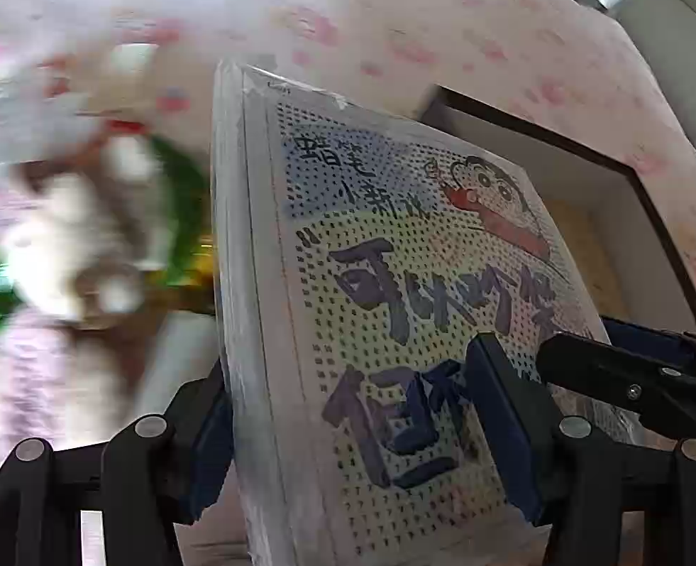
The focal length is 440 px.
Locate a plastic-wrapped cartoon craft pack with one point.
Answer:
(396,322)

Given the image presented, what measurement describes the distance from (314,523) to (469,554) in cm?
4.7

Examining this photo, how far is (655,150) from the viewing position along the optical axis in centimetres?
55.8

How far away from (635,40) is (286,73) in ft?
3.831

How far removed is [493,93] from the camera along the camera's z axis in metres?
0.550

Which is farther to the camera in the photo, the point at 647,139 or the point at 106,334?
the point at 647,139

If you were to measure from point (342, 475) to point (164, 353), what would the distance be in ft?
0.533

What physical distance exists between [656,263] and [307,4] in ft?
1.751

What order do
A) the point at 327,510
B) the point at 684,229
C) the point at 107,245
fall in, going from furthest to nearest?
the point at 684,229
the point at 107,245
the point at 327,510

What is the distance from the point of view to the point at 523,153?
1.285ft

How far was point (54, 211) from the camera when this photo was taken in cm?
16.4

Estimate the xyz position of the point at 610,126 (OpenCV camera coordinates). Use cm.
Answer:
(42.7, -24.2, 58.3)

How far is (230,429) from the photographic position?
92 millimetres

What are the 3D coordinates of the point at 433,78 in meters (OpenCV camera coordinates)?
(0.108, -0.258, 0.505)

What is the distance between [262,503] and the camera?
0.087m

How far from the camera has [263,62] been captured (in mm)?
395

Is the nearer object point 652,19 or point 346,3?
point 346,3

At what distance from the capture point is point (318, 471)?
95 mm
